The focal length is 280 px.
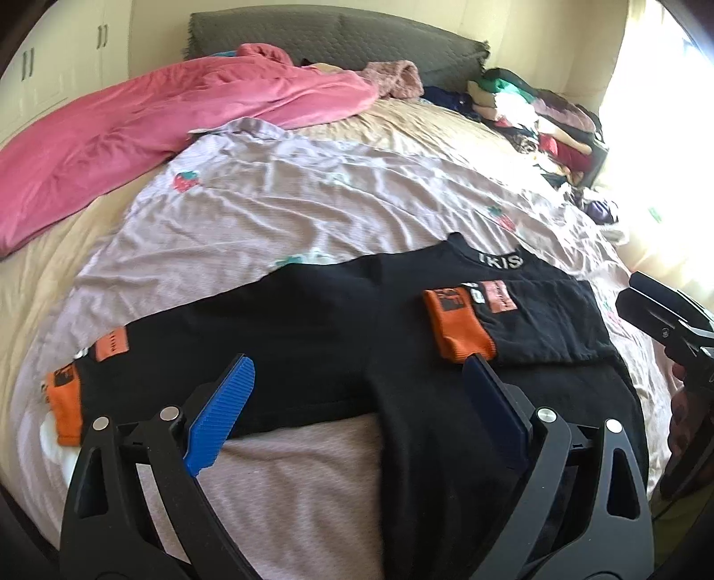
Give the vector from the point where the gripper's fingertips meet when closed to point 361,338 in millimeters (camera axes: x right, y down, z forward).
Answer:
(4, 11, 103)

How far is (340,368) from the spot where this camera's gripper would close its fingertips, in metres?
0.086

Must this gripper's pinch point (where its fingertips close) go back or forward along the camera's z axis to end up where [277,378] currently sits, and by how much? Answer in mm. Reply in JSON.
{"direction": "forward", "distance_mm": 67}

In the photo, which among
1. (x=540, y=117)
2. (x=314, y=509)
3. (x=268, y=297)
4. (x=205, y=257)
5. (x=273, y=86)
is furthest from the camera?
(x=540, y=117)

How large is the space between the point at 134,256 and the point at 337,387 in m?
0.291

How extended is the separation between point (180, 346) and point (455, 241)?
13.26 inches

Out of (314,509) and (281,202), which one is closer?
(314,509)

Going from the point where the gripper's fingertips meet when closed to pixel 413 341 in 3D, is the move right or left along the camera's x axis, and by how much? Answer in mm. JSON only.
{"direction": "right", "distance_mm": 53}

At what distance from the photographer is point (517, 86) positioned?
3.879 feet

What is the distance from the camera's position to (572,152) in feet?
4.059

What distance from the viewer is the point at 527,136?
1.246 m

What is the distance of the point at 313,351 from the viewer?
217 mm

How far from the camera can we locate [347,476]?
158mm

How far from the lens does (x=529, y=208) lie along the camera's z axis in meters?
0.529

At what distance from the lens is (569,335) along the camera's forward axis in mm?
285

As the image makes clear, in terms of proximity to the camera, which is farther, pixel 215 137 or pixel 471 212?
pixel 215 137

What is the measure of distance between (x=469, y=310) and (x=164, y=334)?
0.990ft

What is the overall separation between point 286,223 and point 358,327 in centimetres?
17.2

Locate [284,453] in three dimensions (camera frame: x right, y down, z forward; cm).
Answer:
(-5.1, 11.7, 16.1)

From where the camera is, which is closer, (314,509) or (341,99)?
(314,509)

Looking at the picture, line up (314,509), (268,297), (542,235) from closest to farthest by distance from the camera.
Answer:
(314,509) < (268,297) < (542,235)

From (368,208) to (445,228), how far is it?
0.121m

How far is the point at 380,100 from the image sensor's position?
1.185 m

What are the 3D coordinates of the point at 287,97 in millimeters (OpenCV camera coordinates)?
(-196, -530, 629)

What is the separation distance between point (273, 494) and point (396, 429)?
9.9 cm

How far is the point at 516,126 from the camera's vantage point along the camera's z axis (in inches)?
49.32

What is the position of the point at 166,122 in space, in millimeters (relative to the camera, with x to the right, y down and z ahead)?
(-438, -375, 436)
